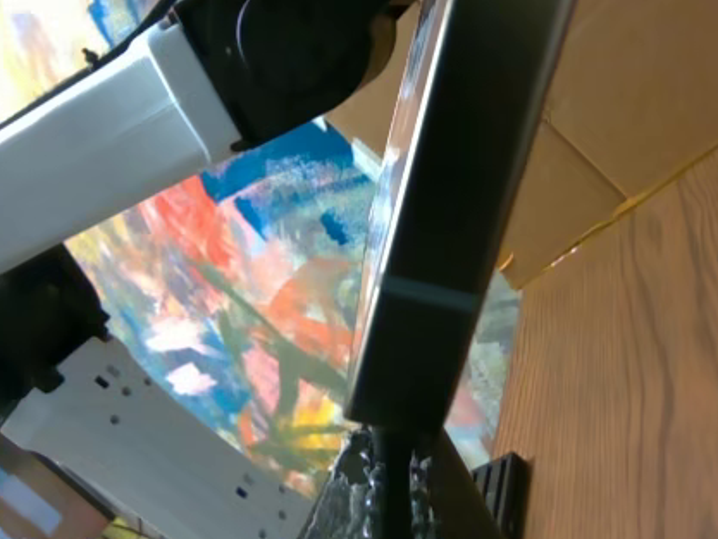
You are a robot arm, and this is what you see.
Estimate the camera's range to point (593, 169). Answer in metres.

around 0.713 metres

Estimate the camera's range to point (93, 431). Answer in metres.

around 0.313 metres

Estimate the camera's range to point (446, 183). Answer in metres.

around 0.066 metres

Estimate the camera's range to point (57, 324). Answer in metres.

around 0.323 metres

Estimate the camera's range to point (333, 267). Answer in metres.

around 0.994 metres

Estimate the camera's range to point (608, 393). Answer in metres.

around 0.504 metres

